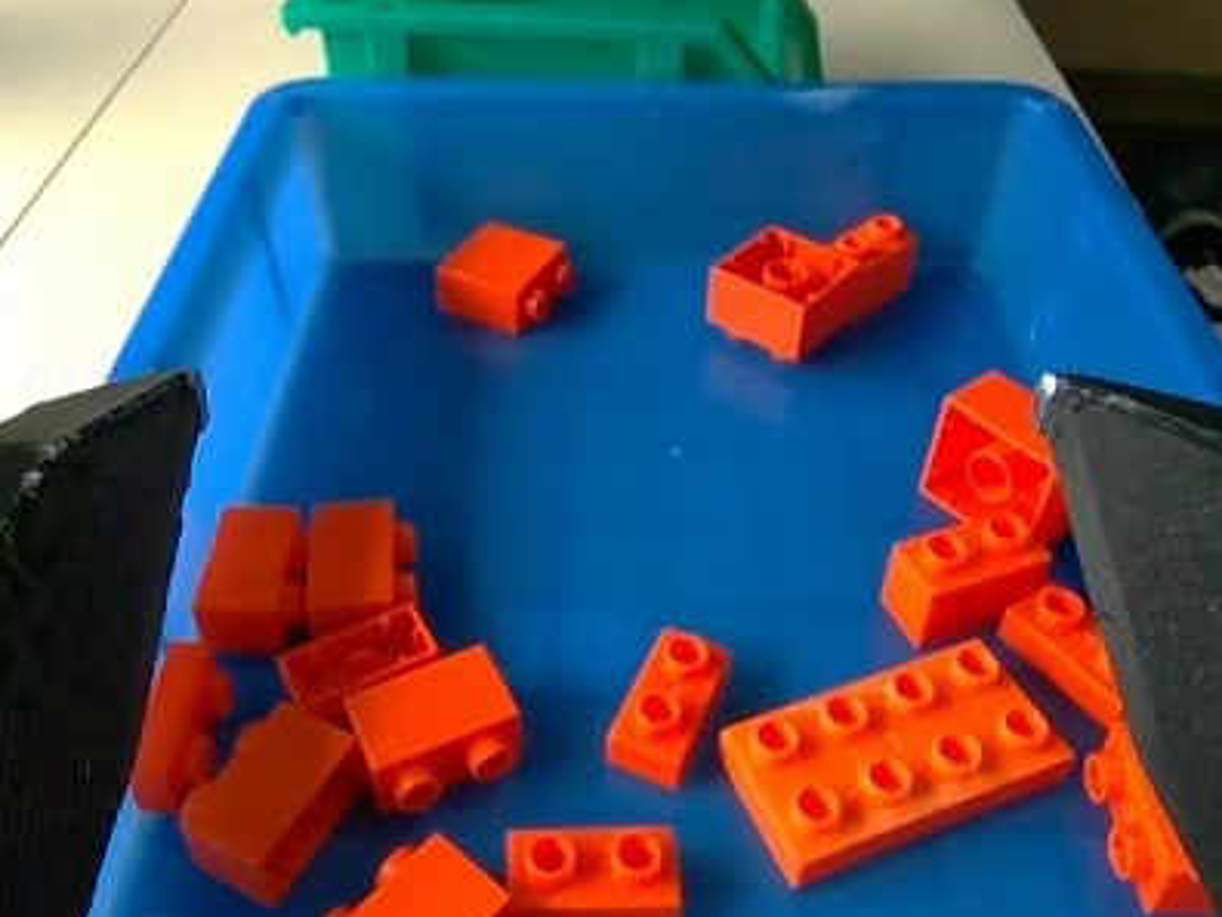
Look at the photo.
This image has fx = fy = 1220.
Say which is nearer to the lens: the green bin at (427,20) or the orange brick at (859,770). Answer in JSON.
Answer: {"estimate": "orange brick"}
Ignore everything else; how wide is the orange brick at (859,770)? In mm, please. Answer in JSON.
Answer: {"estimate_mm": 29}
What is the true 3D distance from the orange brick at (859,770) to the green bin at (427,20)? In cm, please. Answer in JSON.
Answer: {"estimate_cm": 23.7}
